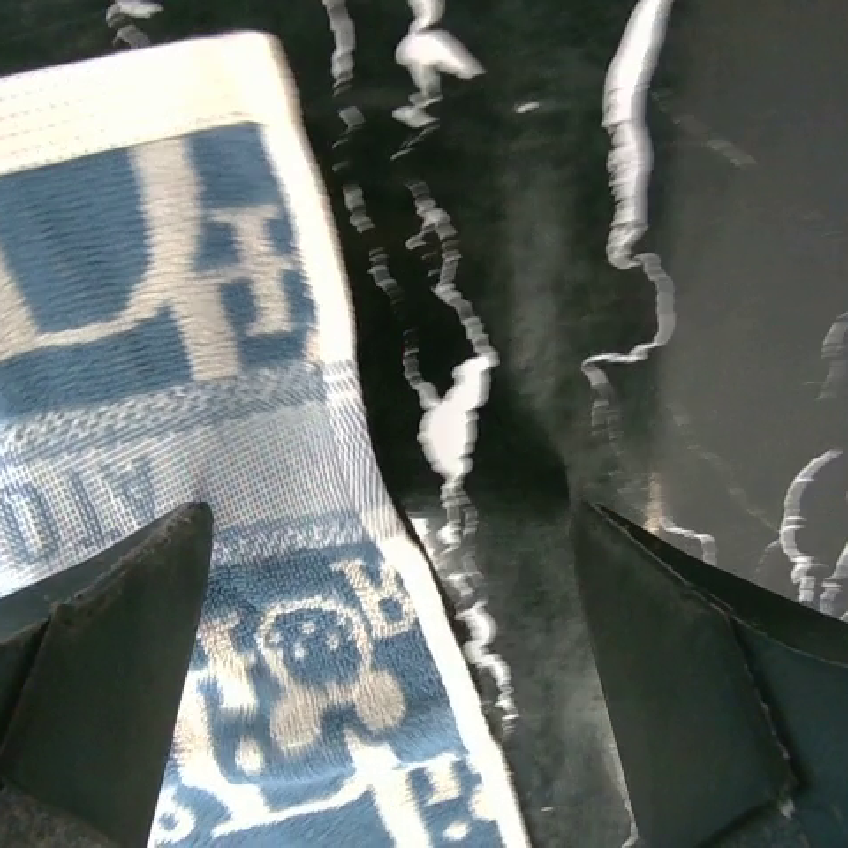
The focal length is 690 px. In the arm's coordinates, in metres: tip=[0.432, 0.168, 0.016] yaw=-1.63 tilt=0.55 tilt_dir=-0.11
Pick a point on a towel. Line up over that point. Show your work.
Towel: at (90, 334)
Going straight down, the gripper lands at: (388, 510)
Error right in the picture: about -0.060 m
Error up in the picture: about 0.041 m
Picture right, in the arm's axes = (cos(yaw), sin(yaw)) = (cos(-1.63), sin(-1.63)) = (-0.059, -0.998)
Picture up, in the arm's axes = (-sin(yaw), cos(yaw)) = (0.998, -0.059)
Move = error right * picture right + error up * picture up = -0.060 * (-0.059, -0.998) + 0.041 * (0.998, -0.059) = (0.044, 0.057) m
New position = tip + move = (0.432, 0.168) + (0.044, 0.057) = (0.476, 0.225) m
Distance to move = sqrt(0.044^2 + 0.057^2) = 0.072 m
Lined up to begin with (within 0.02 m)? 0.072 >= 0.02, so no
